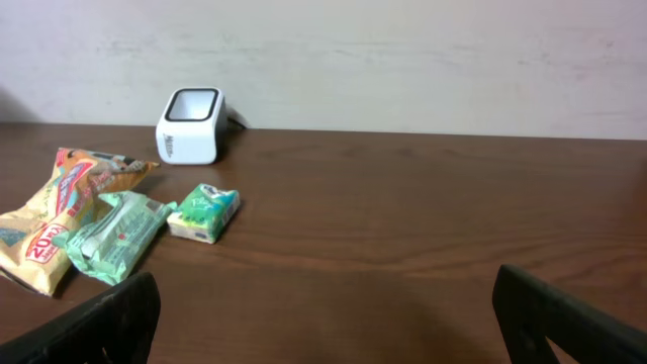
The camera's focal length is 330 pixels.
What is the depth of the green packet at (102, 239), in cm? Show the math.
Physical size ≈ 9.3 cm
Endpoints: (81, 271), (135, 193)
Size in the image = √((135 - 81)² + (271 - 193)²) = 95 px
Distance from the camera = focal length · physical size / size in the image = 330 · 9.3 / 95 = 32.3 cm
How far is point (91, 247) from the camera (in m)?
0.293
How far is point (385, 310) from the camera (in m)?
0.278
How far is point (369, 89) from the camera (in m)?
0.565
